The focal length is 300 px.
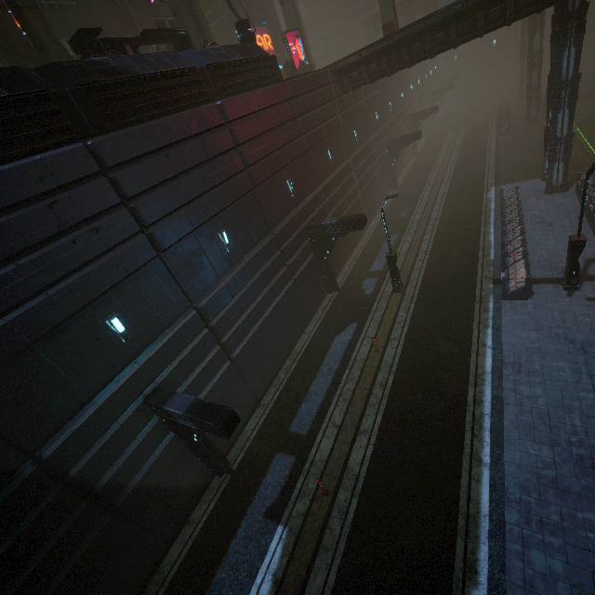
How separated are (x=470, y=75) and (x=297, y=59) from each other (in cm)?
5556

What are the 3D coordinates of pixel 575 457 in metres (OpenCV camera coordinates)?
(7.91, 4.56, 8.45)

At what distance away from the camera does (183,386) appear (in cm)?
1086

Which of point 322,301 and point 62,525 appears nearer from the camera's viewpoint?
point 62,525

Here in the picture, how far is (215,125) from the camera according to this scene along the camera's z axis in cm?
1206

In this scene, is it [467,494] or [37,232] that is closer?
[37,232]

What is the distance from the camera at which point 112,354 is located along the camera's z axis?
9.02m

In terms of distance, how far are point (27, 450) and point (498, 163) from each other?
119 feet

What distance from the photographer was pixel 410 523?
8.58m

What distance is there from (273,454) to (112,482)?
5523mm

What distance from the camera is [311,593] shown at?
8.12 meters

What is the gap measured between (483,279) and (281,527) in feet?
48.1

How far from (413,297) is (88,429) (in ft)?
49.9

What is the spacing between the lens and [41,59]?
35.8ft

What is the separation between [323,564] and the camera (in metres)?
8.54

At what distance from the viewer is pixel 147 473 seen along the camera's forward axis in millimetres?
9656

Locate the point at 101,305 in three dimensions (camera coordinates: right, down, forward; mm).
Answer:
(-5771, 233, 8773)

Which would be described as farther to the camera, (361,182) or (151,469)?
(361,182)

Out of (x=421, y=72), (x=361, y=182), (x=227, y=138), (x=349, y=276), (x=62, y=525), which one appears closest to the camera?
(x=62, y=525)

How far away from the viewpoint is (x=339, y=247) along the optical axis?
2191 cm

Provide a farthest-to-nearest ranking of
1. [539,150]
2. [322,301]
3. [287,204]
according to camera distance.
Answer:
[539,150] > [322,301] > [287,204]

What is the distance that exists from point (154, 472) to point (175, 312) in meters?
5.34

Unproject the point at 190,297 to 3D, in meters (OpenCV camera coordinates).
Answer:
(-4.07, 0.02, 11.28)
